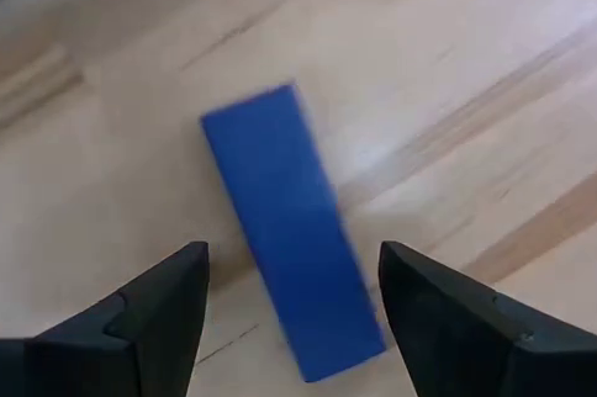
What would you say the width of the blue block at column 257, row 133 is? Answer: The blue block at column 257, row 133: about 2.3 cm.
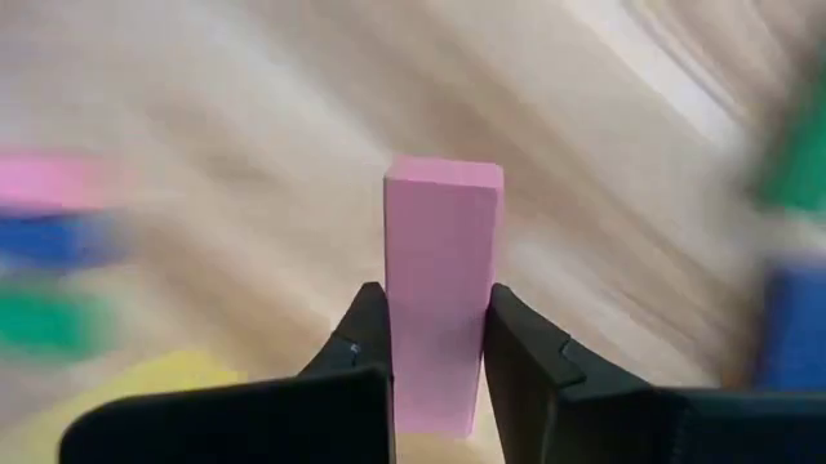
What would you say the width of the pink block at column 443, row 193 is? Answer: The pink block at column 443, row 193: about 2.2 cm.
